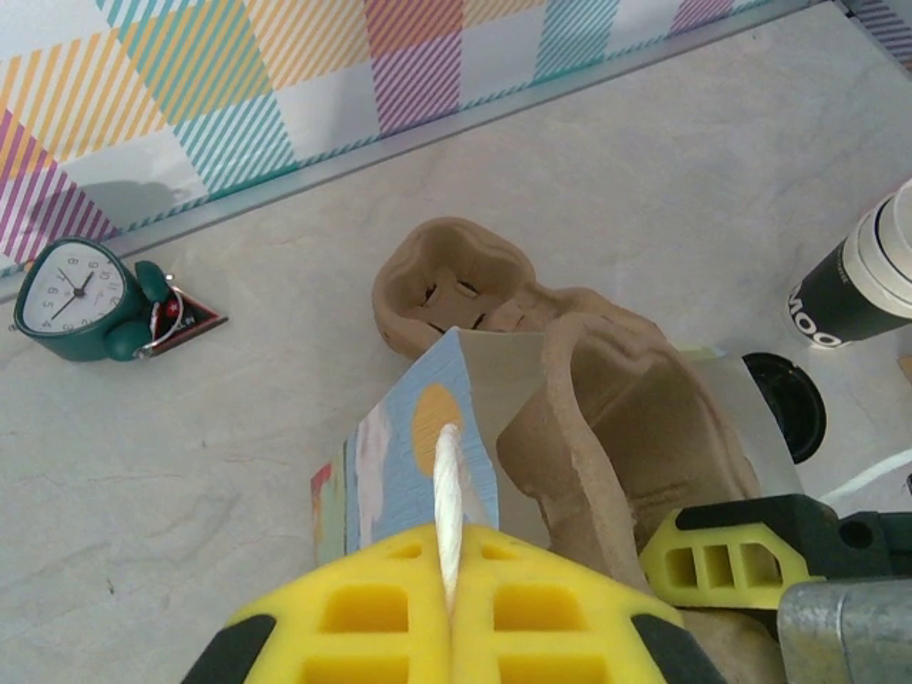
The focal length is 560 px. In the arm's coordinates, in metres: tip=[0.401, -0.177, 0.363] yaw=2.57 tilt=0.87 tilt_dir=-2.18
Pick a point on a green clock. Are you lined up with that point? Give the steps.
Green clock: at (83, 307)
Spot straight below the gripper: (430, 582)
Error right in the image ~ -0.262 m
Error up in the image ~ 0.192 m
Image right, in the arm's axes = (cos(yaw), sin(yaw)) = (cos(2.57), sin(2.57)) = (-0.841, 0.541)
Image up, in the arm's axes = (-sin(yaw), cos(yaw)) = (-0.541, -0.841)
Move = error right * image right + error up * image up = -0.262 * (-0.841, 0.541) + 0.192 * (-0.541, -0.841) = (0.116, -0.303) m
Goal = tip + move = (0.401, -0.177) + (0.116, -0.303) = (0.517, -0.480) m
Length of the move = sqrt(0.116**2 + (-0.303)**2) = 0.324 m
Lined up (within 0.02 m)? 0.324 >= 0.02, so no
